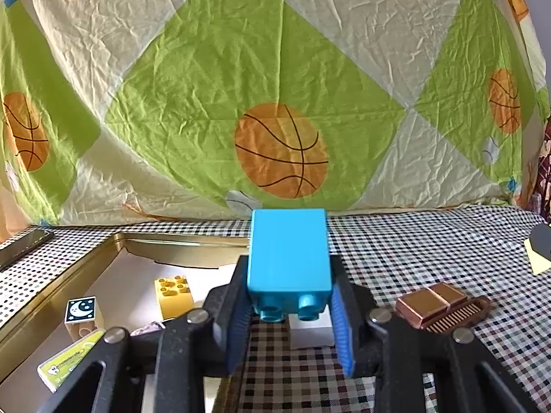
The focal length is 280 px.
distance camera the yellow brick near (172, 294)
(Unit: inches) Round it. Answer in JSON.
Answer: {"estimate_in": 9}
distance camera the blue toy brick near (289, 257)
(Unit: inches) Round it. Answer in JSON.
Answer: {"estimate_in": 4}
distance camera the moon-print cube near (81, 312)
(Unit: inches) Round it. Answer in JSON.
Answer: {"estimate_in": 7}
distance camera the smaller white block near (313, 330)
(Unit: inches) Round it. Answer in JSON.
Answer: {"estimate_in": 8}
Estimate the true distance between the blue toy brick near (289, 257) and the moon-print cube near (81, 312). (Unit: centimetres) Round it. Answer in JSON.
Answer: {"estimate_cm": 21}
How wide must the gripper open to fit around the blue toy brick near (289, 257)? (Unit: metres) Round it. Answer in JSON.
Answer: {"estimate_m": 0.03}
